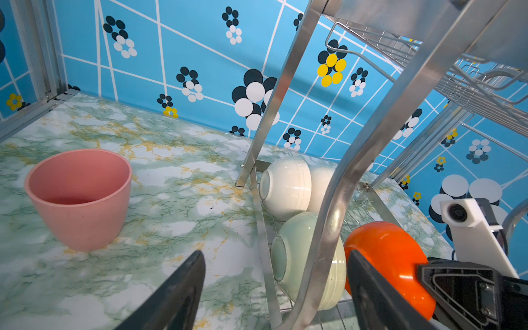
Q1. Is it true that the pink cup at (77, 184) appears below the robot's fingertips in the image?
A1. No.

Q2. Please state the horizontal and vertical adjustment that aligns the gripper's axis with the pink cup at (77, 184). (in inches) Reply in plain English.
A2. To center the pink cup at (77, 184) on the tool axis, the gripper moves 10 in to the left and 2 in down.

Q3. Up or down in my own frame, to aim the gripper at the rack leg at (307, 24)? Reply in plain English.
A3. In gripper coordinates, pointing straight at the rack leg at (307, 24) requires the gripper to move up.

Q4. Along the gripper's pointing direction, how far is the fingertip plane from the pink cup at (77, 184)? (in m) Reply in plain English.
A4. Projected onto the approach axis, the distance from the fingertips to the pink cup at (77, 184) comes to 0.13 m.

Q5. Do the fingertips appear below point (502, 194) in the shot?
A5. Yes.

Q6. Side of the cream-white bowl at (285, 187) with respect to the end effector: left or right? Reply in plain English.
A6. To reach the cream-white bowl at (285, 187), the hand has to go right.

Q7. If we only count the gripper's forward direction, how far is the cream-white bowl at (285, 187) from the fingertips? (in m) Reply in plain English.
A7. In the gripper's forward direction, the gap from the tips to the cream-white bowl at (285, 187) measures 0.19 m.

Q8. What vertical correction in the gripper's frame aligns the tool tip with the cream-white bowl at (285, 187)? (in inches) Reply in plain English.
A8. For the arm to point straight at the cream-white bowl at (285, 187), its up/down shift in the tool frame is 4 in down.

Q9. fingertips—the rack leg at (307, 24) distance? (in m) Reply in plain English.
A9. The distance from the fingertips to the rack leg at (307, 24) is 0.28 m.

